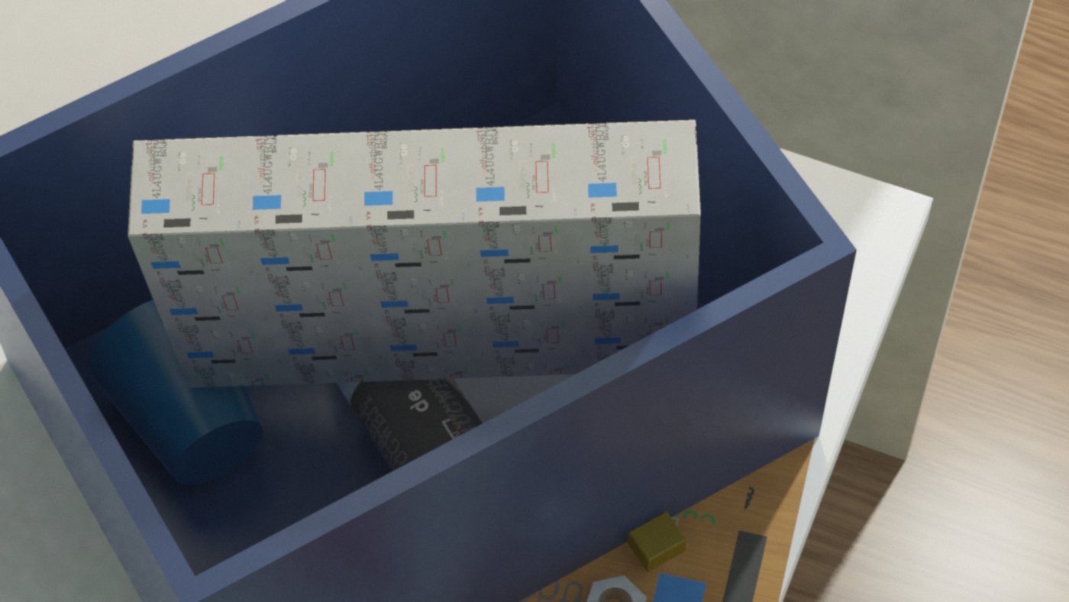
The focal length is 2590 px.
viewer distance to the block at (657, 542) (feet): 5
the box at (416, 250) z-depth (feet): 4
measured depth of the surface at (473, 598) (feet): 5
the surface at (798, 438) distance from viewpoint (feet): 5
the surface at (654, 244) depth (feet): 4
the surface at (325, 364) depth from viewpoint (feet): 5
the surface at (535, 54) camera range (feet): 5
